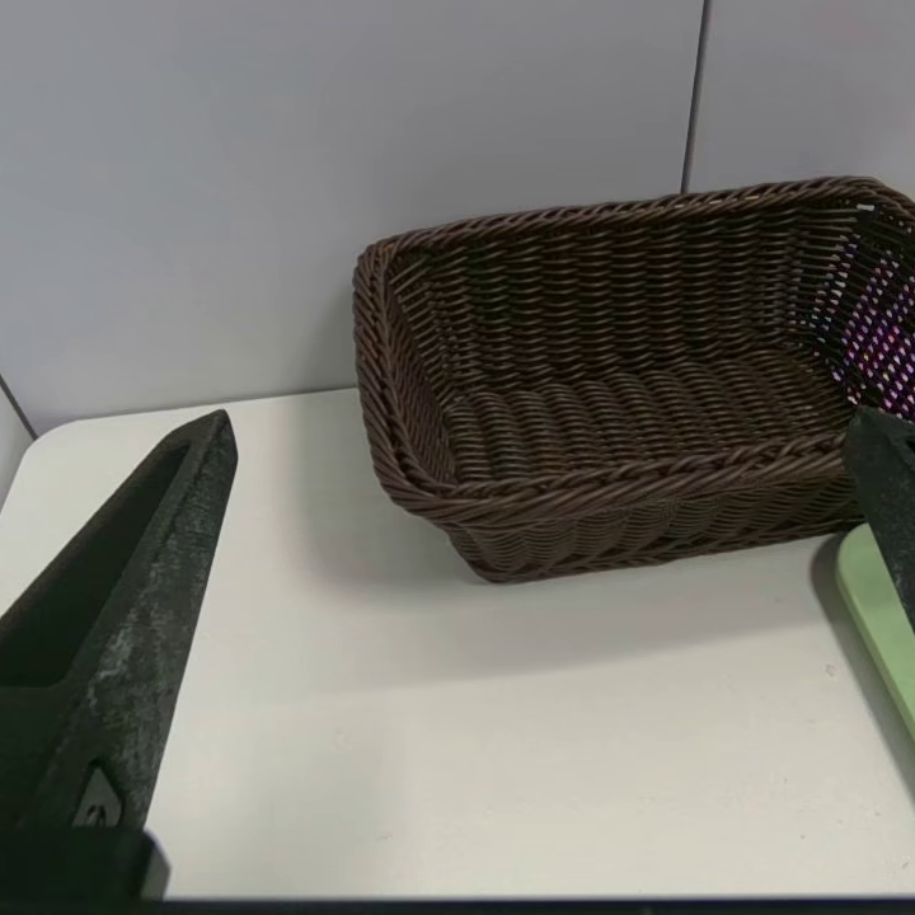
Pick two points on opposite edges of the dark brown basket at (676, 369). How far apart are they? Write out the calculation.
Real size ≈ 19.1 cm
Opposite edges: (696, 193), (743, 548)
Apparent size = sqrt((743 - 696)^2 + (548 - 193)^2) = 358 px
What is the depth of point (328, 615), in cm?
39.5
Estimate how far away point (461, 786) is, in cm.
33.3
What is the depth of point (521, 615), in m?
0.387
